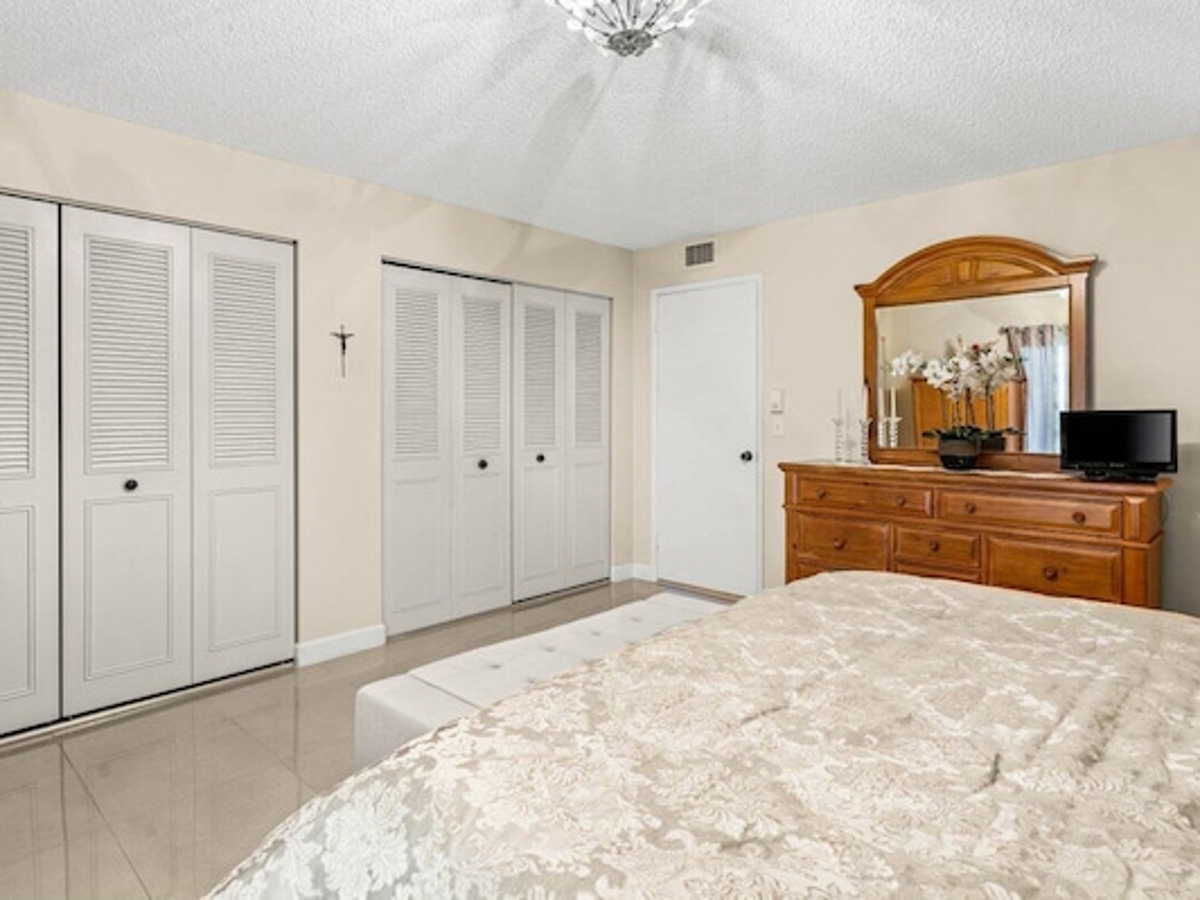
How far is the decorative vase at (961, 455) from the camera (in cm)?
366.4
